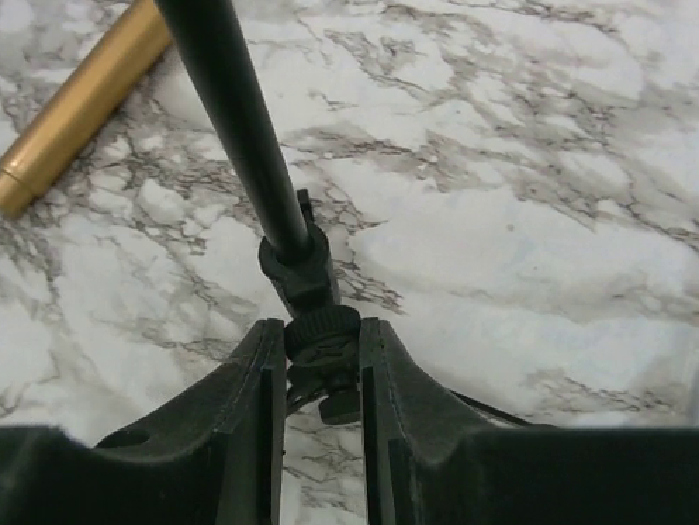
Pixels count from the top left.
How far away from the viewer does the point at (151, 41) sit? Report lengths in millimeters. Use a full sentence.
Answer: From the viewpoint of this photo, the point at (151, 41) is 372 millimeters away.
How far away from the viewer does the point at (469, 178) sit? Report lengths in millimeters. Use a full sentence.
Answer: From the viewpoint of this photo, the point at (469, 178) is 336 millimeters away.
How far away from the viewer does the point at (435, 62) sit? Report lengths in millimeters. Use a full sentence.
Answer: From the viewpoint of this photo, the point at (435, 62) is 377 millimeters away.
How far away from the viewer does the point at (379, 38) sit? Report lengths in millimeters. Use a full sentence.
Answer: From the viewpoint of this photo, the point at (379, 38) is 391 millimeters away.
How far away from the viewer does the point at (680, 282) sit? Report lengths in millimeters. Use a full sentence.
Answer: From the viewpoint of this photo, the point at (680, 282) is 297 millimeters away.
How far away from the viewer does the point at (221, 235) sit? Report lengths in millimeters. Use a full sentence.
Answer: From the viewpoint of this photo, the point at (221, 235) is 332 millimeters away.
